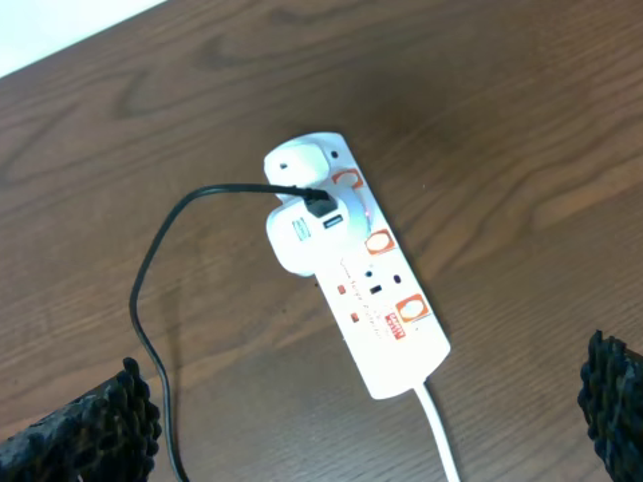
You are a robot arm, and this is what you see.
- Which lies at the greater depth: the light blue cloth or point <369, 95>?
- not found
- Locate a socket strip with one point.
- <365, 273>
